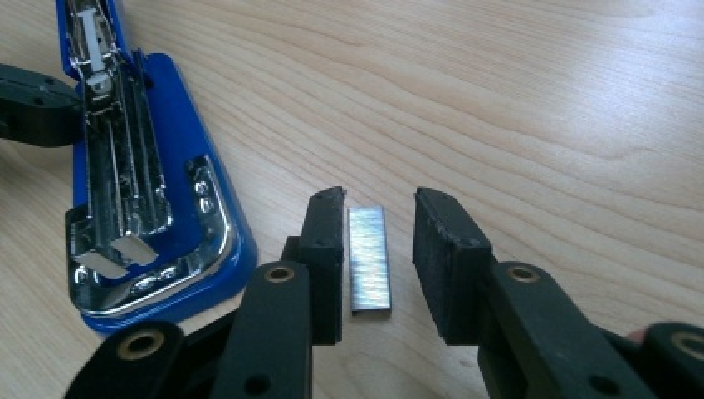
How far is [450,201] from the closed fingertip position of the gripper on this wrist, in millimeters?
28

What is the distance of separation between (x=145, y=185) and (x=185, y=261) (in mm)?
28

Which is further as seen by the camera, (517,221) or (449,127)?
(449,127)

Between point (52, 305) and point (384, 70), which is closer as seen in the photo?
point (52, 305)

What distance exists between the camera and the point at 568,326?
0.182 feet

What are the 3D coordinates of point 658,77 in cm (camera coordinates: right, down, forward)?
(13.7, -5.5, 15.9)

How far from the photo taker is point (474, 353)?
106 millimetres

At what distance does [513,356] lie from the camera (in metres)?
0.065

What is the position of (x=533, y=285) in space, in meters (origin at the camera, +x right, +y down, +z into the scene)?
(0.034, 0.015, 0.065)

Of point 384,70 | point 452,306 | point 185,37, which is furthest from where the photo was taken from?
point 185,37

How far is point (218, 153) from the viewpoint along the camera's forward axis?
0.151m

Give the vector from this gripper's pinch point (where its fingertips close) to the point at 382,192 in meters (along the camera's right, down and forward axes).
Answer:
(0.003, -0.011, 0.027)

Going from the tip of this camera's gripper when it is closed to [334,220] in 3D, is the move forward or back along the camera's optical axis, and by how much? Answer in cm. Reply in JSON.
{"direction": "back", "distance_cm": 2.9}

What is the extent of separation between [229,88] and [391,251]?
0.381ft

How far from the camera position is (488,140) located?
148 mm

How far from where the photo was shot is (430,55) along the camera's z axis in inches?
7.02

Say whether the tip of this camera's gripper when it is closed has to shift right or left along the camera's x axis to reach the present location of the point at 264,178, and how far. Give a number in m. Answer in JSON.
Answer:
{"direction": "left", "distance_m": 0.044}

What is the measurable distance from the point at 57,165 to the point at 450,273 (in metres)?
0.177

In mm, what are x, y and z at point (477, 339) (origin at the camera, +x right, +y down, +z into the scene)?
(27, 29, 75)

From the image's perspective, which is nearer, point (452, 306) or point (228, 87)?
point (452, 306)

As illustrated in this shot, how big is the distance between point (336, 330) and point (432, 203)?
38 mm

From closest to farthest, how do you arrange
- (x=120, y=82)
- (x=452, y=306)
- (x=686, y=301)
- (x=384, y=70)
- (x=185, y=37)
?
(x=452, y=306)
(x=686, y=301)
(x=120, y=82)
(x=384, y=70)
(x=185, y=37)

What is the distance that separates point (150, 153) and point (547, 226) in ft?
0.461

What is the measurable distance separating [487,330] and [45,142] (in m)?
0.171

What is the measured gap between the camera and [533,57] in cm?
17.2

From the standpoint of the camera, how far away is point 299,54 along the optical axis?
187 millimetres

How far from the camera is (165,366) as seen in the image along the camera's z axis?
5.2 centimetres
